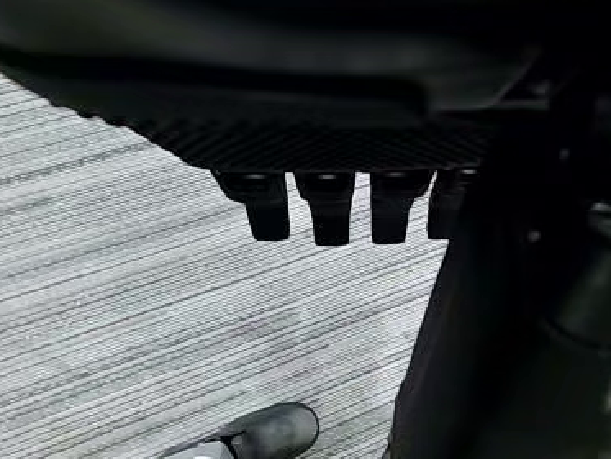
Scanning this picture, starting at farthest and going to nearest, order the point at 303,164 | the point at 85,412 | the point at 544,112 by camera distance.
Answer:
1. the point at 85,412
2. the point at 303,164
3. the point at 544,112

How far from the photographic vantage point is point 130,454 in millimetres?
567

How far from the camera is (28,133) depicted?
0.667 meters

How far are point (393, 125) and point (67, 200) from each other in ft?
2.121

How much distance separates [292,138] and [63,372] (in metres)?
0.602

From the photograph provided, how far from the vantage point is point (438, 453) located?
62mm

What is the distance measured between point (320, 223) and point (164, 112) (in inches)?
4.30

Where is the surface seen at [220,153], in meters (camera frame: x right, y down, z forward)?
(-0.015, -0.013, 0.093)

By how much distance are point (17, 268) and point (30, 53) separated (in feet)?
2.064

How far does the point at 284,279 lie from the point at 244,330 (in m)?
0.081

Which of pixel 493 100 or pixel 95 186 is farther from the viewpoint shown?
pixel 95 186

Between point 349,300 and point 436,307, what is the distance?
1.866 ft

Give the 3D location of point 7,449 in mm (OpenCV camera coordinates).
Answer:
(-330, 246, 559)

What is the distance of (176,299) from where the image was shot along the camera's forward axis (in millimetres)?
623

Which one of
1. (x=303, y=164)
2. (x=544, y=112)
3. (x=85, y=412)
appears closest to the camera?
(x=544, y=112)

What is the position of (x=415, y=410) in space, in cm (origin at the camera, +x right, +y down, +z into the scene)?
(1.6, 2.7, 6.9)

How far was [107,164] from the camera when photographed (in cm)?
66.4

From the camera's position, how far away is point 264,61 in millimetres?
61

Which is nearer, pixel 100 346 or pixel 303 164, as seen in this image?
pixel 303 164

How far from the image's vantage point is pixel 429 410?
2.53 inches

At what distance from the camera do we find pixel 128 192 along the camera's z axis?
65.6cm

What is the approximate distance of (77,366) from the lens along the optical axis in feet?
1.942
